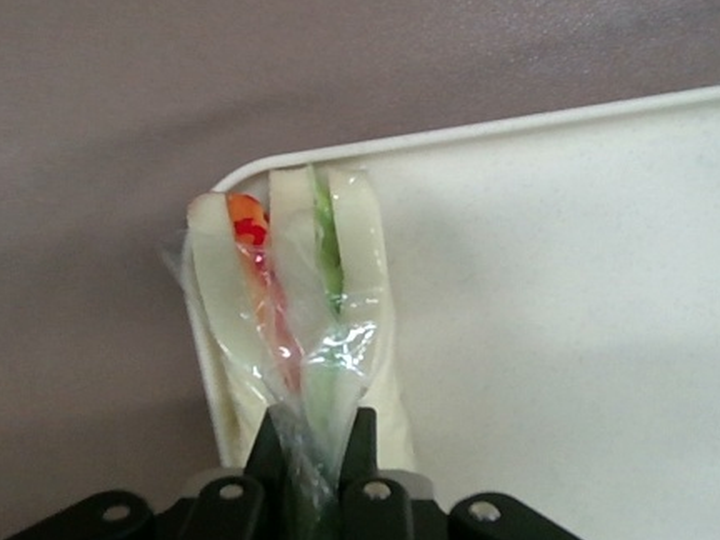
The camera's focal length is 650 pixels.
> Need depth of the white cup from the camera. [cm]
No white cup visible.
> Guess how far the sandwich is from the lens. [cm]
16.7
